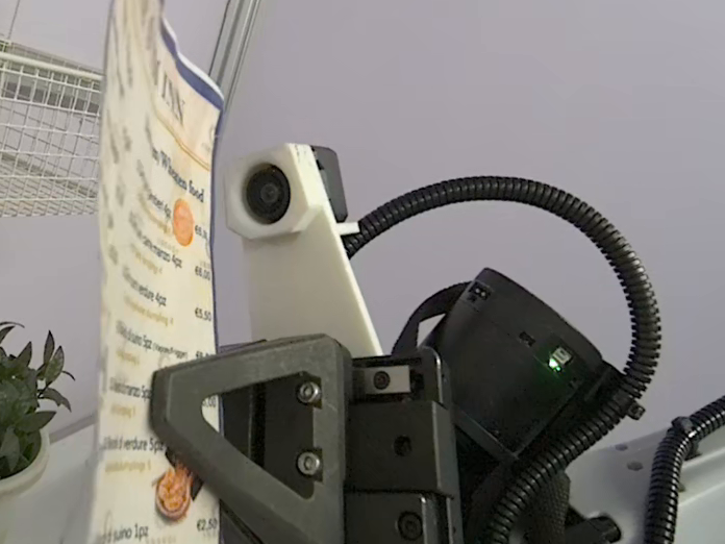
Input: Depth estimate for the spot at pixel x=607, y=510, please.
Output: 14.1 in
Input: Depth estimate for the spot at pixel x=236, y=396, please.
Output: 9.3 in
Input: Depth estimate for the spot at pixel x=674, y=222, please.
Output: 33.1 in
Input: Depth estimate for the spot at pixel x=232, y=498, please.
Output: 8.1 in
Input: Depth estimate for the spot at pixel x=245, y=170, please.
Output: 10.6 in
